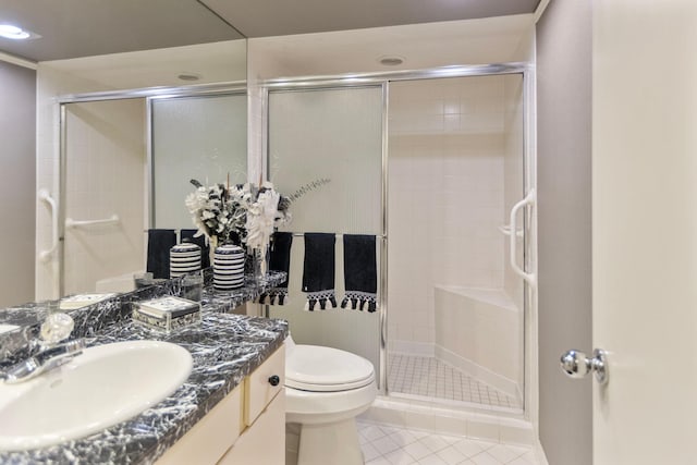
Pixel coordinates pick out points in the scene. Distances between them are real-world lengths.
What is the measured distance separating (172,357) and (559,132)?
1646 mm

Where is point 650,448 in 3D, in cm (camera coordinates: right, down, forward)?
(48, 34, 61)

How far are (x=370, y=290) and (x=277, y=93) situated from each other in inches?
53.6

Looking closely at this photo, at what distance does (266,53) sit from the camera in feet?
8.05

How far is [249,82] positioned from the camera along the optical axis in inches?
90.9

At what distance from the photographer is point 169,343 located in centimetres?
113

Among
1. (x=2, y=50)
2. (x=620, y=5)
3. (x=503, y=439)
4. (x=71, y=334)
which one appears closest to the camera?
(x=620, y=5)

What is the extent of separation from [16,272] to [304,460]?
143 cm

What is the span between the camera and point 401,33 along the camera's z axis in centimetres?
218

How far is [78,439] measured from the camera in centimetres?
68

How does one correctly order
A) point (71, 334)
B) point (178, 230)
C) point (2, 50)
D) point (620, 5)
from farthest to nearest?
point (178, 230) → point (71, 334) → point (2, 50) → point (620, 5)

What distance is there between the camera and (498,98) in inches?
120

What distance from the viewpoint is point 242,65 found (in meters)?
2.23

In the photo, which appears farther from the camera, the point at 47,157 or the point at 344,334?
the point at 344,334

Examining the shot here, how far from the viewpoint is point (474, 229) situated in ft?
10.4

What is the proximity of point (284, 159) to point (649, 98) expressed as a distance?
2.05 meters

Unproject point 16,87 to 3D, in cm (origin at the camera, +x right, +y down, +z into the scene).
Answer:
(-88, -39, 102)

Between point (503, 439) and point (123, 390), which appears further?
point (503, 439)

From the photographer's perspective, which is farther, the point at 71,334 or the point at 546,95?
the point at 546,95

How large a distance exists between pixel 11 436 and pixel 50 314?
49 cm

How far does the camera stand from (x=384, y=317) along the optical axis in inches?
92.3

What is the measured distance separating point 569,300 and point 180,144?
176 centimetres

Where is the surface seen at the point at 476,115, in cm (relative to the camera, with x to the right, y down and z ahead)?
(103, -94, 311)
